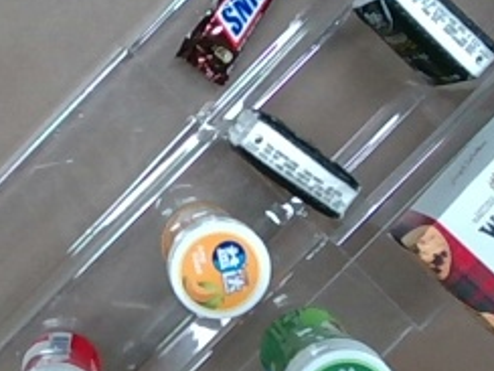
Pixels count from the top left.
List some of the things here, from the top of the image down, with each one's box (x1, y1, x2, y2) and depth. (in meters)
- chocolate candy bar: [229, 109, 360, 219]; 0.450 m
- small jar with lid: [162, 201, 271, 318]; 0.399 m

